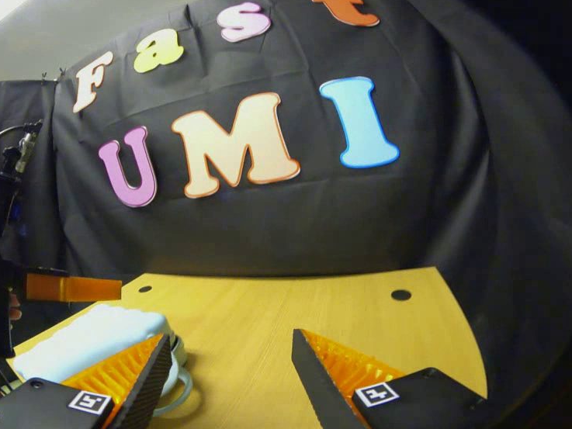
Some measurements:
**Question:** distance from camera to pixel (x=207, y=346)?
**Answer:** 45.6 cm or so.

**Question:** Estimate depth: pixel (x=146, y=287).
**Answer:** Approximately 75.3 cm.

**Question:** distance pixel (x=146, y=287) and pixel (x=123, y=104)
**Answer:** Estimated: 81.1 cm.

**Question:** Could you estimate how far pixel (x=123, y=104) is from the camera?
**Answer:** About 72.5 cm from the camera.

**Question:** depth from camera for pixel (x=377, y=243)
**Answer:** About 72.9 cm from the camera.

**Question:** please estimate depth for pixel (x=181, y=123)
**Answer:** Around 71.5 cm.

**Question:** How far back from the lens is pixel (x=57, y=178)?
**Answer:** Roughly 78.0 cm.

